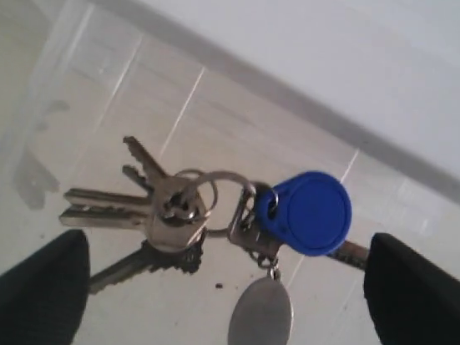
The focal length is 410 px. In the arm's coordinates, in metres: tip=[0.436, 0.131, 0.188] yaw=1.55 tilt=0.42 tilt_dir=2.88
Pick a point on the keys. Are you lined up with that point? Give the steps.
Keys: pixel (242, 221)
Spot straight below the gripper: (223, 238)
Offset right in the picture ~ 0.007 m
Offset up in the picture ~ 0.007 m
Picture right, in the arm's axes = (cos(yaw), sin(yaw)) = (cos(1.55), sin(1.55)) = (0.021, 1.000)
Picture up, in the arm's axes = (-sin(yaw), cos(yaw)) = (-1.000, 0.021)
Move = offset right * picture right + offset up * picture up = 0.007 * (0.021, 1.000) + 0.007 * (-1.000, 0.021) = (-0.007, 0.007) m
New position = tip + move = (0.436, 0.131) + (-0.007, 0.007) = (0.429, 0.138) m
Length of the move = sqrt((-0.007)**2 + 0.007**2) = 0.010 m
Lined up (within 0.02 m)? 0.010 < 0.02, so yes
